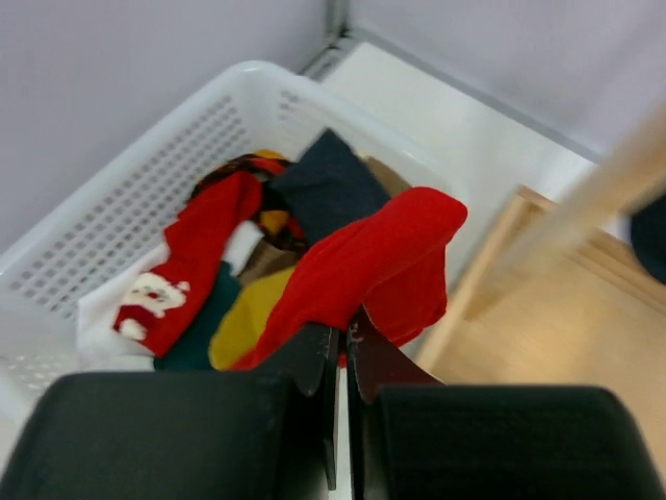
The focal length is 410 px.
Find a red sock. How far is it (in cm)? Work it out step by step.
Position in the image: (168, 296)
Opposite edges: (139, 340), (241, 172)
Size in the image = sqrt((241 - 139)^2 + (340 - 172)^2) = 197 px
True size: about 17.5 cm
Depth = focal length * true size / size in the image = 410 * 17.5 / 197 = 36.4 cm
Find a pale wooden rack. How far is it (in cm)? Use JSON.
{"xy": [554, 304], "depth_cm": 41.7}
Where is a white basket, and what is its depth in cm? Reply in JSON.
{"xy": [257, 106], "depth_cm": 41.7}
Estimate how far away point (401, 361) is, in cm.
8.5
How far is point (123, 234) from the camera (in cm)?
36.9
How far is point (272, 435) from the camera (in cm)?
3.5
